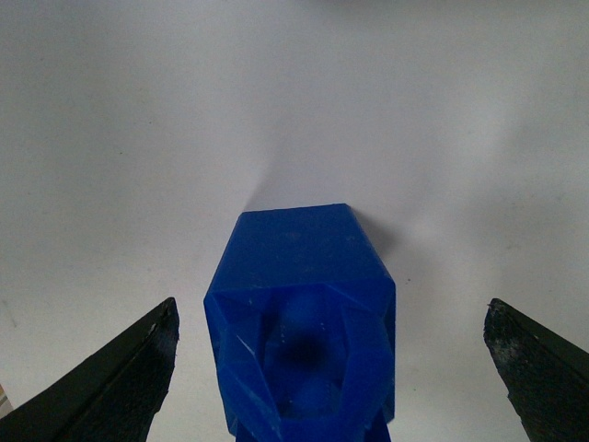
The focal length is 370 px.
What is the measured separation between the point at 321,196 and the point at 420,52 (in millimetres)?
63

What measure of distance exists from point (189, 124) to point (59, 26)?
0.05 metres

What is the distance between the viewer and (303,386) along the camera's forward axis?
0.277 feet

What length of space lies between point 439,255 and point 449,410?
86mm

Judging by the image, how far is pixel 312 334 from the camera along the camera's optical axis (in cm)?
8.6

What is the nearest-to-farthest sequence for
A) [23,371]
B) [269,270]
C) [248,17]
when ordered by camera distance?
[269,270]
[248,17]
[23,371]

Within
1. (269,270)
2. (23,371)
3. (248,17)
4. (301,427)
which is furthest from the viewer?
(23,371)

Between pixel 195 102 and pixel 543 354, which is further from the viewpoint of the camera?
pixel 195 102

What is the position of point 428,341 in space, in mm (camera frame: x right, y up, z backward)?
(61, -53, -168)

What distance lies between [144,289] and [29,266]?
4.6 cm

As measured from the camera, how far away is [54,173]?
0.14 m

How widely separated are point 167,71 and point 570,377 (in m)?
0.14

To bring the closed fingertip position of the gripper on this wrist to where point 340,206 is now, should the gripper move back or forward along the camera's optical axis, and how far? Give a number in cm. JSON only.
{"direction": "forward", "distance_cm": 4.1}

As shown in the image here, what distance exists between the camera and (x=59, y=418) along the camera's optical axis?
2.34 inches

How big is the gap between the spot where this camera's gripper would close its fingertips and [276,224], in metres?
0.04

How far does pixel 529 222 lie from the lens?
6.01 inches

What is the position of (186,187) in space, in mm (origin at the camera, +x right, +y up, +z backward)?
(-42, 15, -142)

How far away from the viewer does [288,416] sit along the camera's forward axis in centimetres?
6.6

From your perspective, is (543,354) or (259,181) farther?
(259,181)

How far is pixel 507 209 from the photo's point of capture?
15.0cm

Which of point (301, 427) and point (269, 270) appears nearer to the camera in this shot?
point (301, 427)

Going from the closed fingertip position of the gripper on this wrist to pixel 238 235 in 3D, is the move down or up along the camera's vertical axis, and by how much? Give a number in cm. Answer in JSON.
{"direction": "up", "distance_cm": 1.9}

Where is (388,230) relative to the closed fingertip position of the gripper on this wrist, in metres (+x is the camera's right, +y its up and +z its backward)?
(0.031, 0.020, -0.050)

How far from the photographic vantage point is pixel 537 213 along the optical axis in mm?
152

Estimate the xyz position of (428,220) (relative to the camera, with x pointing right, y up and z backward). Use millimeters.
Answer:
(55, 2, -150)

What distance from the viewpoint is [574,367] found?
0.07 meters
